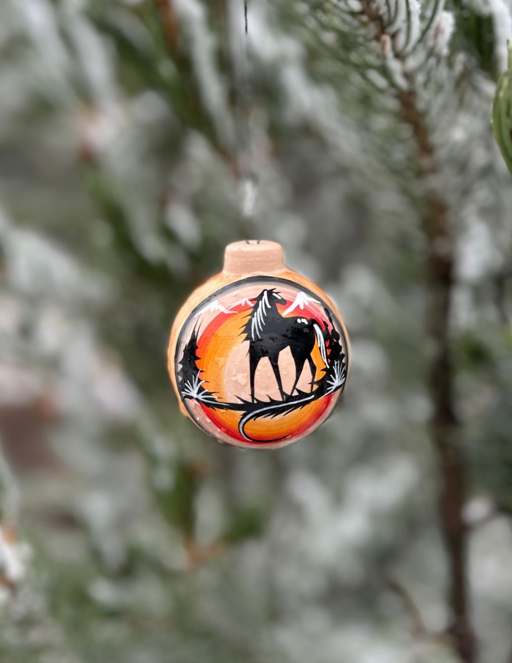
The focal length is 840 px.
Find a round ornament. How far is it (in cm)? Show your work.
Position in the image: (258, 351)
Edge pixels: (254, 241), (262, 446)
Apparent size = √((262 − 254)² + (446 − 241)²) = 205 px
True size ≈ 7.9 cm
Distance from the camera = focal length × true size / apparent size = 840 × 7.9 / 205 = 32.4 cm
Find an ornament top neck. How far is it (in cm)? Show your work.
Position in the image: (253, 257)
Edge pixels: (224, 258), (282, 256)
Apparent size = √((282 − 224)² + (258 − 256)²) = 58 px
True size ≈ 2.3 cm
Distance from the camera = focal length × true size / apparent size = 840 × 2.3 / 58 = 33.3 cm
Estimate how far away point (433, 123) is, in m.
0.370
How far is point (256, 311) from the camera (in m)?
0.317
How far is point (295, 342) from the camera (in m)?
0.316
